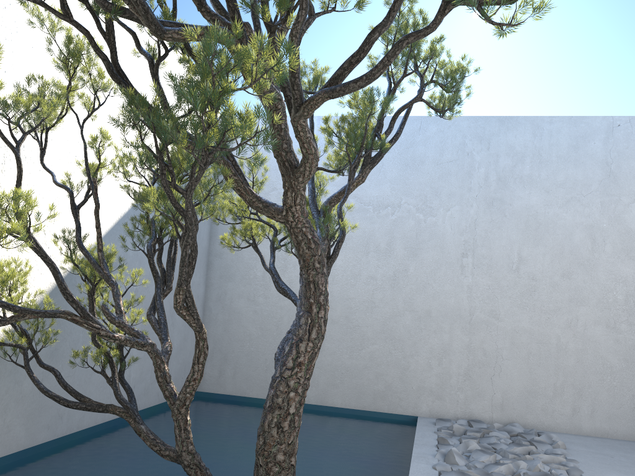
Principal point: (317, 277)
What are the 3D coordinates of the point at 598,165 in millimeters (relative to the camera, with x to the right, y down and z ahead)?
(2429, -975, 4748)

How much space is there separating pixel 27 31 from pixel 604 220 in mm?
4473

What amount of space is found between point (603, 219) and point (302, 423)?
310 centimetres

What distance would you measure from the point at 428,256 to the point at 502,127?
1.33m

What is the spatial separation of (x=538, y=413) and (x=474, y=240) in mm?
1604

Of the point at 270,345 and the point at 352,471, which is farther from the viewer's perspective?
the point at 270,345

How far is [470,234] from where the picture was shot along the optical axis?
194 inches

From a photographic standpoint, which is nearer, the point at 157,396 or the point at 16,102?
the point at 16,102

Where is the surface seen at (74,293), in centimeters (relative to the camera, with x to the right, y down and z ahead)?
(-154, 10, 347)

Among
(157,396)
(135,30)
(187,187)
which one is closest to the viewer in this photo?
(187,187)

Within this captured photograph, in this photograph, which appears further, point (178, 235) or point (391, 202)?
point (391, 202)

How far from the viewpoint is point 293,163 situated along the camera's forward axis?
216 cm

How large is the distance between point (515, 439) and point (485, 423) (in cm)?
60

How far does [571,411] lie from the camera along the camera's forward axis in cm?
467

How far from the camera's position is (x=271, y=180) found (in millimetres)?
5359

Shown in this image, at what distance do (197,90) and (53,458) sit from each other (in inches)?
101

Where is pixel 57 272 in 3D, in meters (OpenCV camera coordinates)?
(-0.96, -0.02, 2.04)

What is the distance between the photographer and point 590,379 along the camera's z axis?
4662 millimetres

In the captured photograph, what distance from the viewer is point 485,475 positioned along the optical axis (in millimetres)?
3209

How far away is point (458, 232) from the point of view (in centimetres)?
496

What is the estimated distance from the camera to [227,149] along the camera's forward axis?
1.49 m

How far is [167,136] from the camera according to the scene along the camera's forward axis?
1.74 meters

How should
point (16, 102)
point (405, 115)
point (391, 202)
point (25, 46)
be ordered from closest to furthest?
point (16, 102), point (405, 115), point (25, 46), point (391, 202)
